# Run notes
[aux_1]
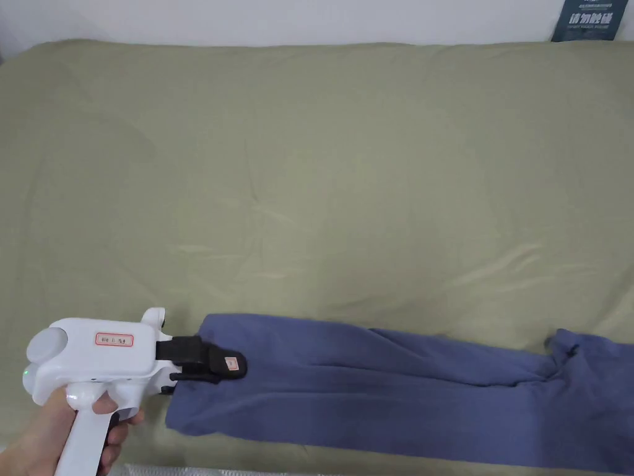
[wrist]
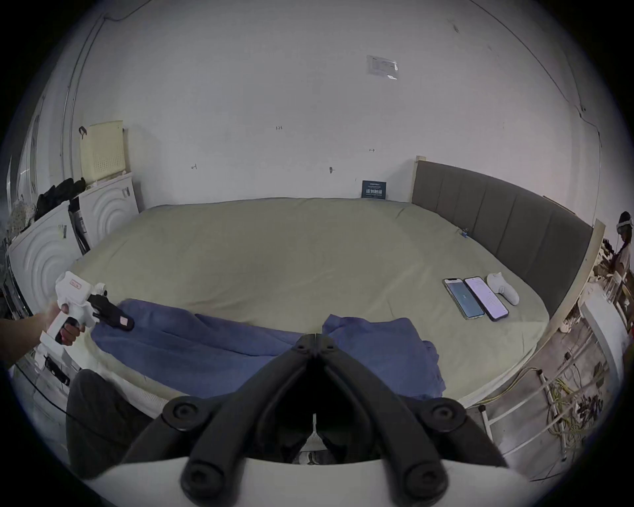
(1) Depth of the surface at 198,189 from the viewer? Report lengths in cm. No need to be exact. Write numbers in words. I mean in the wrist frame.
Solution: One hundred fourteen centimetres.
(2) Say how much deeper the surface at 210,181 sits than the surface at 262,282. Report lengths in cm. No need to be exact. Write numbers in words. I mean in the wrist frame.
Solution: Sixty-nine centimetres.
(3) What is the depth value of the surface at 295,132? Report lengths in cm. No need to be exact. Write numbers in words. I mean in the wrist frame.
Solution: One hundred two centimetres.
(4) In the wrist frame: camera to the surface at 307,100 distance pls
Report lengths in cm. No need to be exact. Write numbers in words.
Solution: Ninety-one centimetres.
